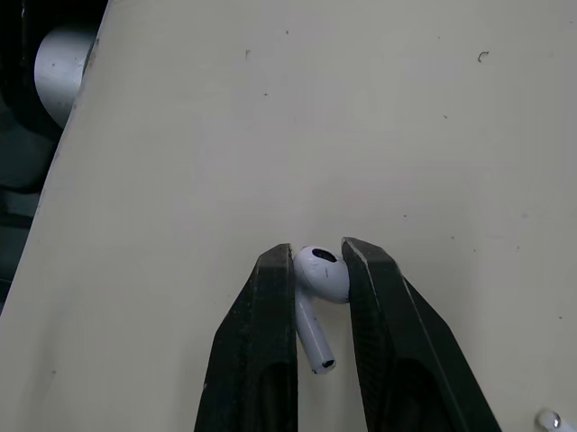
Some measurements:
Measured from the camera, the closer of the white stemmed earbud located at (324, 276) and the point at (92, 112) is the white stemmed earbud located at (324, 276).
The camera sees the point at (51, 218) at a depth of 0.132m.
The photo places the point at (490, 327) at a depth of 0.107m.
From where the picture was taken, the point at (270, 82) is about 0.128m away.
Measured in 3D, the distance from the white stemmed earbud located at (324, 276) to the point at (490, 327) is 0.059m.
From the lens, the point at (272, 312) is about 0.069m away.
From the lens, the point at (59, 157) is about 0.136m away.
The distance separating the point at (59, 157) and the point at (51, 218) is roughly 0.024m.
